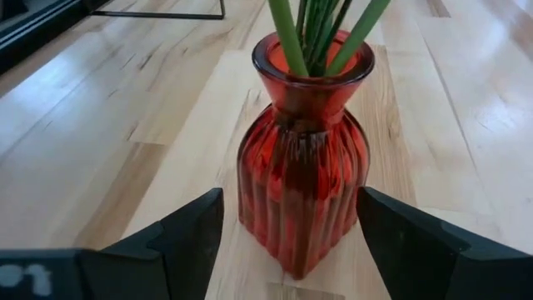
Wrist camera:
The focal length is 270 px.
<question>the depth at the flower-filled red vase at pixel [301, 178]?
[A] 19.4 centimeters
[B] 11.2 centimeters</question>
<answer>B</answer>
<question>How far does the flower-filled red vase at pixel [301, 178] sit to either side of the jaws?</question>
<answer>right: 0.4 centimeters</answer>
